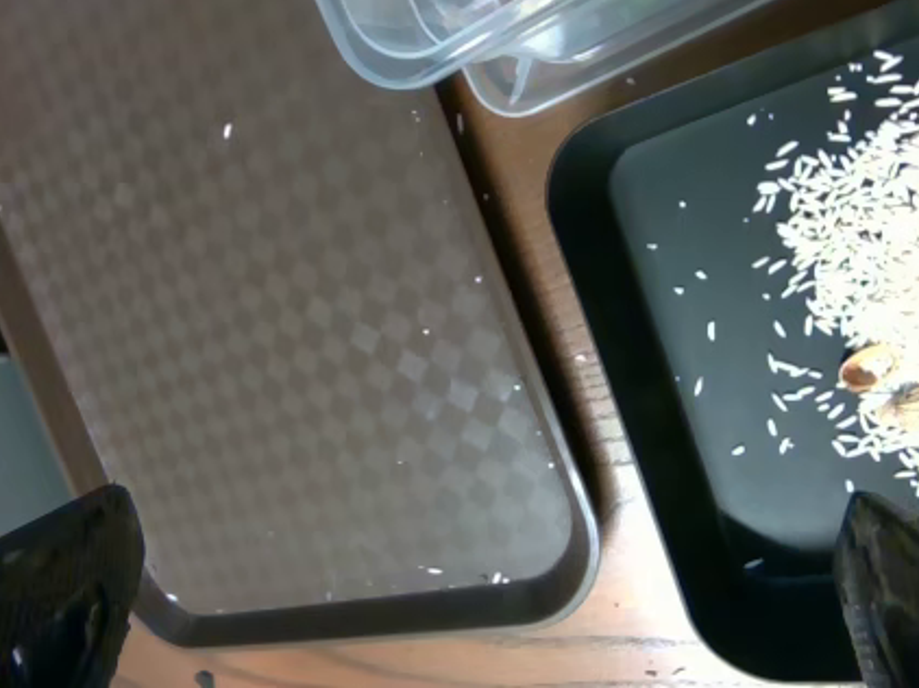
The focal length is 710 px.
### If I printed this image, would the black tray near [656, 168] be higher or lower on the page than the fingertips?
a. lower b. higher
b

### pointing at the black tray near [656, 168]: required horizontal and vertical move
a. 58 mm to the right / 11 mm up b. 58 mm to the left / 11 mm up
a

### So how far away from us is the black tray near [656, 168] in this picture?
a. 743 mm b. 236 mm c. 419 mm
b

